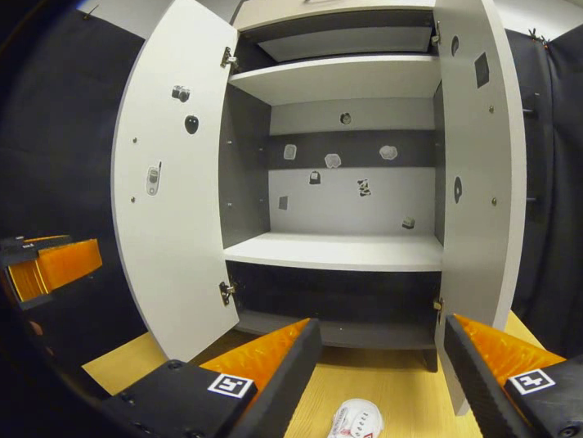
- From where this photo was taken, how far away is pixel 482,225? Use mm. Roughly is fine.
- 207mm
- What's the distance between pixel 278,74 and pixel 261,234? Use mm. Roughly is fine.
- 483mm
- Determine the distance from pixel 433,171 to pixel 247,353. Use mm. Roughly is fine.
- 684mm
